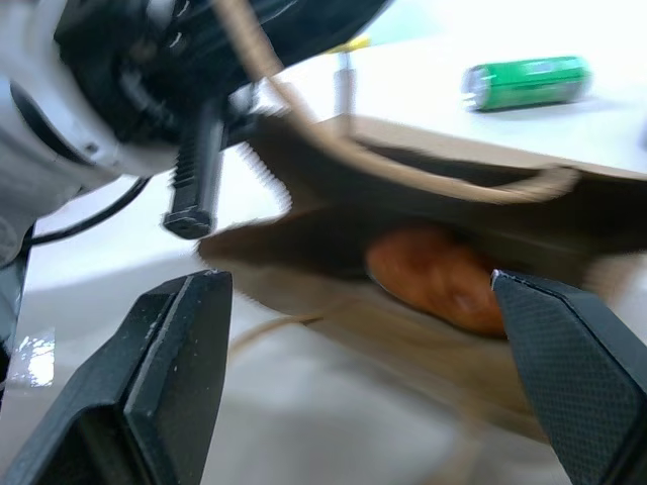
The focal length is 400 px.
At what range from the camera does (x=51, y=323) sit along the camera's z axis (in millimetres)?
256

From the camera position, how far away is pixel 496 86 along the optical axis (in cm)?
39.5

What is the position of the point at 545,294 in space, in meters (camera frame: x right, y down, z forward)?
(0.045, 0.010, 0.079)

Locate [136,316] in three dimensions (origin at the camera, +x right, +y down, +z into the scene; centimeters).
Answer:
(-3.2, 1.3, 6.9)

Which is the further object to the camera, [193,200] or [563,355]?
[193,200]

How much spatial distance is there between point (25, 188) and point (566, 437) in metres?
0.192

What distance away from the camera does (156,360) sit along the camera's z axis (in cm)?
6.1

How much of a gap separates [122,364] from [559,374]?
7.6 cm

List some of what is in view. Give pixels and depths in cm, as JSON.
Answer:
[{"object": "fuzzy reddish-brown plush toy", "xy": [435, 277], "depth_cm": 19.1}]

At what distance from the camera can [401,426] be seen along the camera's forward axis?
17.0cm

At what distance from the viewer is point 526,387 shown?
86 mm

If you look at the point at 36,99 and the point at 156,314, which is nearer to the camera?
the point at 156,314

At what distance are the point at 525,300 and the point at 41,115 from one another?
15.0 centimetres

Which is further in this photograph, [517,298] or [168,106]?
[168,106]

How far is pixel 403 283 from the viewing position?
0.646ft

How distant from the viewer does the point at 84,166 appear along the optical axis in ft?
0.489

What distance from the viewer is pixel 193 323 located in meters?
0.069

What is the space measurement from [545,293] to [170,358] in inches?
2.79
